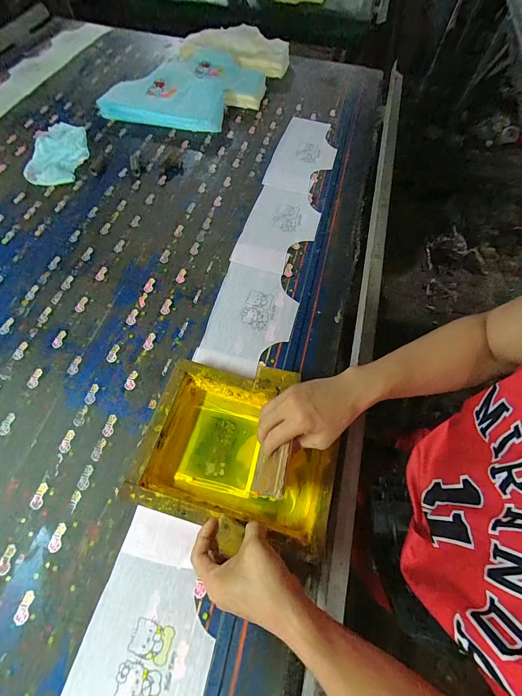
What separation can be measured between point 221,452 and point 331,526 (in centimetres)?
18.5

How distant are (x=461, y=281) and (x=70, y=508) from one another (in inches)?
81.47

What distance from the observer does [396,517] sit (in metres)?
0.44

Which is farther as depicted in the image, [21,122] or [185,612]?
[21,122]

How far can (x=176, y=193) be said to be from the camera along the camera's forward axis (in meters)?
0.71

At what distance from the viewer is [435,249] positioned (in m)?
1.81

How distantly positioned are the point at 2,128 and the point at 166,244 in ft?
2.09

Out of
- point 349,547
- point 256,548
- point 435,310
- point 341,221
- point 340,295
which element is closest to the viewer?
point 256,548

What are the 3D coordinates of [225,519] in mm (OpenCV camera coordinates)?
(-44, 210, 372)

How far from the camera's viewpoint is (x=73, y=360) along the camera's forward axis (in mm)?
514

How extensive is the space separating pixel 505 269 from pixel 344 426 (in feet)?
6.82

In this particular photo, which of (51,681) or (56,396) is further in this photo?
(56,396)

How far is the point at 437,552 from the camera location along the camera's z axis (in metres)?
0.36

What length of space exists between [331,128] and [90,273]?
74.3 centimetres

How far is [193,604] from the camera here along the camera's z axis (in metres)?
0.38

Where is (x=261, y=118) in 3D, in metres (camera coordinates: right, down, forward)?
(0.002, -0.651, 0.860)

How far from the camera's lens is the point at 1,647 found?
36.2 cm

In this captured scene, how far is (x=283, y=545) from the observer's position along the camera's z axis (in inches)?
14.72

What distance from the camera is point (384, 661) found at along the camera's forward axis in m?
0.29

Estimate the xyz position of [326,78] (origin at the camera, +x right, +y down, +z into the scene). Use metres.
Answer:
(0.196, -0.805, 0.906)

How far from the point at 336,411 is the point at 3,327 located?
1.938 feet

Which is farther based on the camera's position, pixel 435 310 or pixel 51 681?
pixel 435 310

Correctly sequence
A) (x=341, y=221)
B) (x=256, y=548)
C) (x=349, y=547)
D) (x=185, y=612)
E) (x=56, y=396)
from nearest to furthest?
(x=256, y=548) < (x=185, y=612) < (x=349, y=547) < (x=56, y=396) < (x=341, y=221)
